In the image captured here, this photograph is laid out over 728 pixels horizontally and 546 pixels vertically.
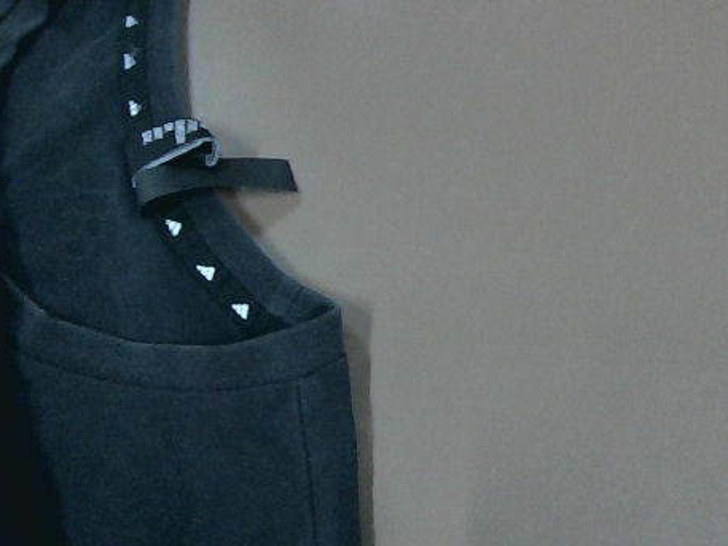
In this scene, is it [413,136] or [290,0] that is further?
[290,0]

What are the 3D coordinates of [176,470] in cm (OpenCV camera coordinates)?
(-5.9, 6.3, 23.9)

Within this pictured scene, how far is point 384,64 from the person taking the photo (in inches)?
11.71

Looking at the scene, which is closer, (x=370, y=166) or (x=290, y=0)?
(x=370, y=166)

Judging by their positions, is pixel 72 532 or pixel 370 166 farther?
pixel 370 166

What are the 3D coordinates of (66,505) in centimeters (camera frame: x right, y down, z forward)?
(-9.4, 7.3, 24.0)

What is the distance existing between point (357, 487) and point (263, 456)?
0.03 m

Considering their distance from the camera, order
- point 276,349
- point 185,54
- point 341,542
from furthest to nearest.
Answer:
point 185,54 → point 276,349 → point 341,542

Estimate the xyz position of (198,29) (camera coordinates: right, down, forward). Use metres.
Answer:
(-0.069, -0.102, 0.311)

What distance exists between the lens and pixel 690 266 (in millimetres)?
253

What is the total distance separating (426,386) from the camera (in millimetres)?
245

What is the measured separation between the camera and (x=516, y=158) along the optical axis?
276 millimetres

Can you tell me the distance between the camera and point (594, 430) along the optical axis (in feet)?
0.77

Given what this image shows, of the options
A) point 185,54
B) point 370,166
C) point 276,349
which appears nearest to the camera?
point 276,349

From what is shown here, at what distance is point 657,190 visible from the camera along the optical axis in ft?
0.87

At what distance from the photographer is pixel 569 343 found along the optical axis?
0.810 feet

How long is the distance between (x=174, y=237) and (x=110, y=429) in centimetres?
7.0

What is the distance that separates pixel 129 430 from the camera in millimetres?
246

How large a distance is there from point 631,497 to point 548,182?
0.376 feet

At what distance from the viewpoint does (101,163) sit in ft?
0.95

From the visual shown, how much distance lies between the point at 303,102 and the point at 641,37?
0.458 ft

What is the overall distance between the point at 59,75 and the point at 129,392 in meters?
0.14

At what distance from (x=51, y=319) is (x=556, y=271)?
0.18m
